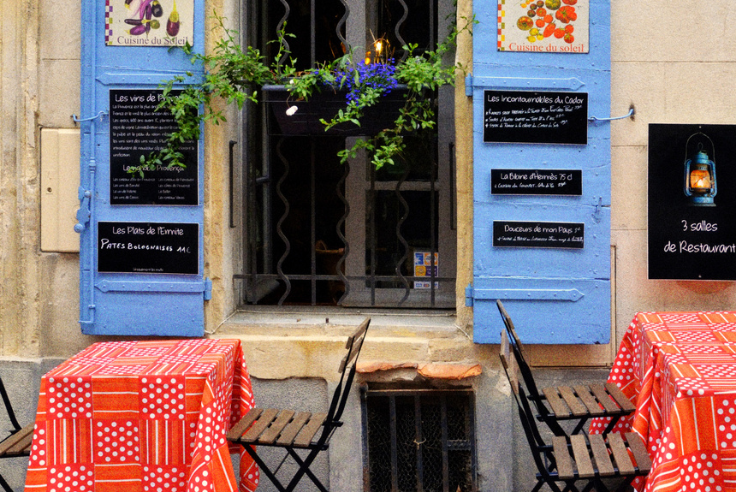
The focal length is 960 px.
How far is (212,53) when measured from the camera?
5.08 meters

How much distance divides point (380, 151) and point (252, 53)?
0.86 m

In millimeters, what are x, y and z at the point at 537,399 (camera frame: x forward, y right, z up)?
(4143, 733, -661)

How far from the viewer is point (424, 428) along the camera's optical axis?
5161 mm

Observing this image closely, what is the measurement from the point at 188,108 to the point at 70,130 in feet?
2.24

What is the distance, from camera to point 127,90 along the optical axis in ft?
16.6

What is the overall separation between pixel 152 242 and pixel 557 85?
2.27 m

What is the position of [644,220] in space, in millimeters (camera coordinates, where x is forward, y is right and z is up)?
(4983, 1463, 136)

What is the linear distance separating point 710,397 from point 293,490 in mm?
2419

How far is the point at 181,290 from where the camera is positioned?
510cm

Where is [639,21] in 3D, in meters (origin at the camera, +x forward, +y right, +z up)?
(4.91, 1.43, 1.18)

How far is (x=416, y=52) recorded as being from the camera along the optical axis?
5.36 meters

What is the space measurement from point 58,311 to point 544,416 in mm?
2712

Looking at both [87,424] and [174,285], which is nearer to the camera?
[87,424]

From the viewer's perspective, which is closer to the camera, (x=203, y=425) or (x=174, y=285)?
(x=203, y=425)

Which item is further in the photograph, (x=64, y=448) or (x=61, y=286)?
(x=61, y=286)

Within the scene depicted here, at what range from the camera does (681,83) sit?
193 inches

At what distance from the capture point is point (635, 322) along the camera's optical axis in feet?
15.4

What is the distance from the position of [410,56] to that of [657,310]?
1.90 meters

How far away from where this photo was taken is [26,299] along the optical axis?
17.3 ft

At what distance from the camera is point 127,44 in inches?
198
